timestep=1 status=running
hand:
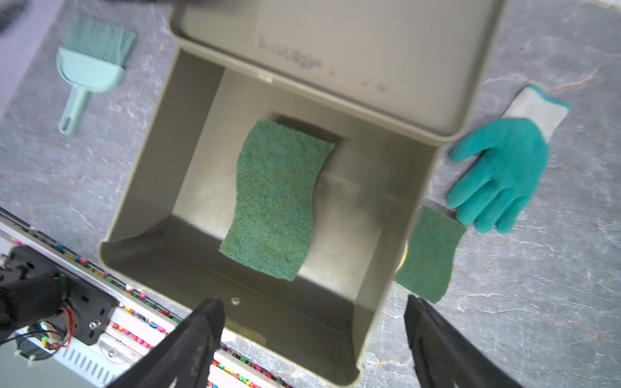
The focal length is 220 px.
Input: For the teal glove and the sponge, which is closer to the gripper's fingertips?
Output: the sponge
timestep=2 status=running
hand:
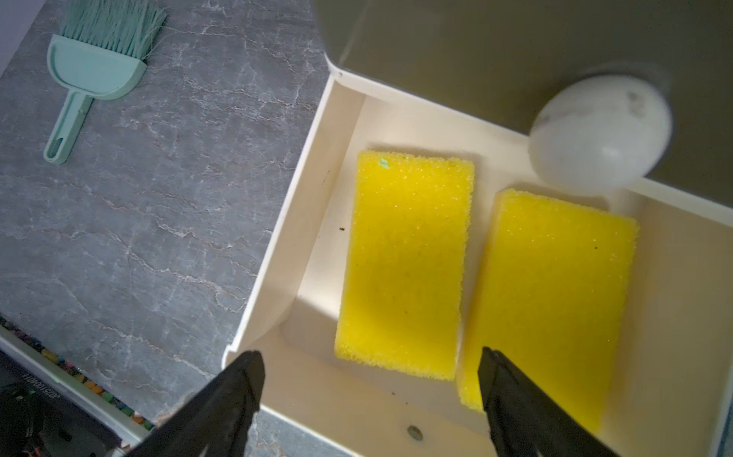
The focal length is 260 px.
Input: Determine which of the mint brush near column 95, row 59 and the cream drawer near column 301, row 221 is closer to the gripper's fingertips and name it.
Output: the cream drawer
